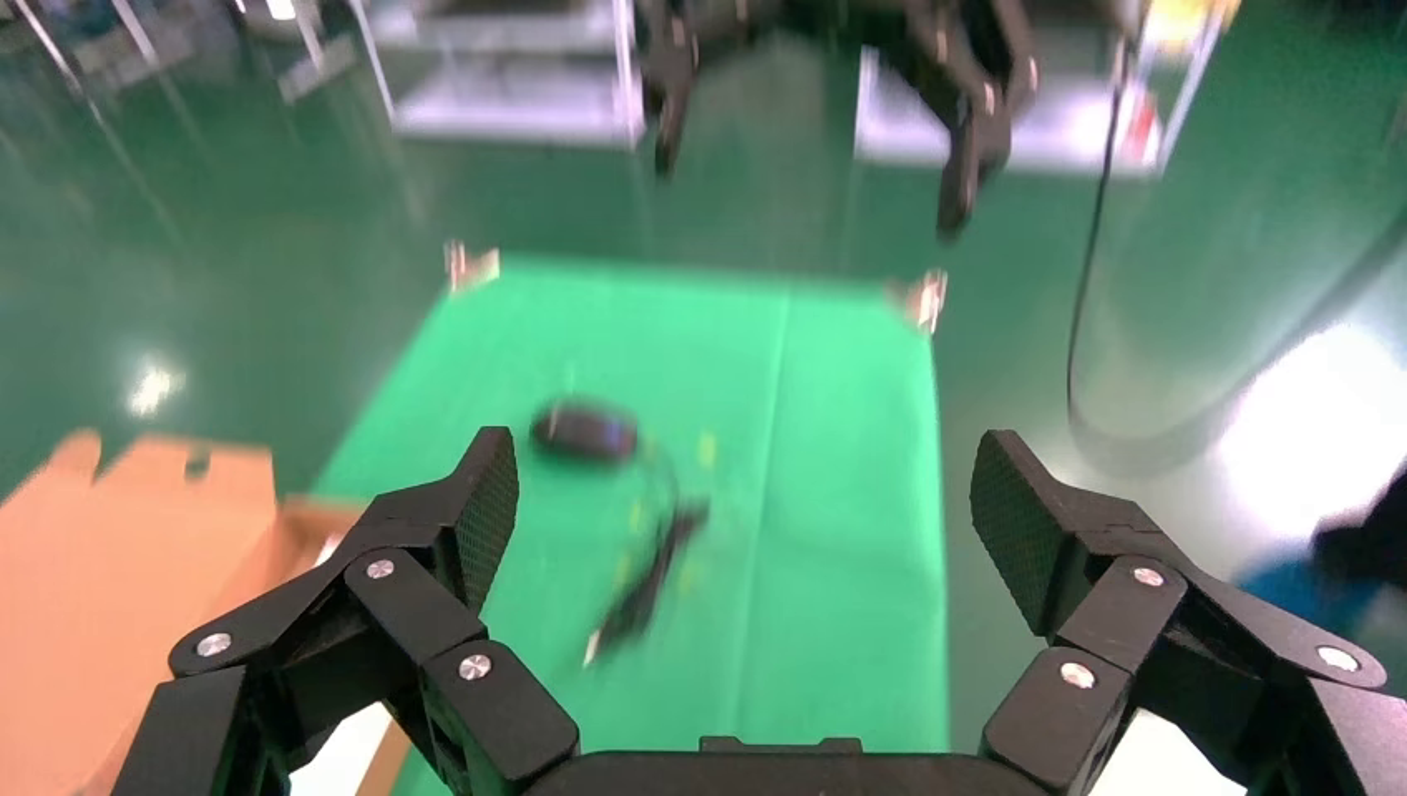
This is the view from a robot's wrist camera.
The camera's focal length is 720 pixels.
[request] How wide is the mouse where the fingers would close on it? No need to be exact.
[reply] 0.05 m
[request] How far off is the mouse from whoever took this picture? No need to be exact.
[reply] 0.67 m
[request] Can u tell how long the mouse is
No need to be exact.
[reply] 0.10 m
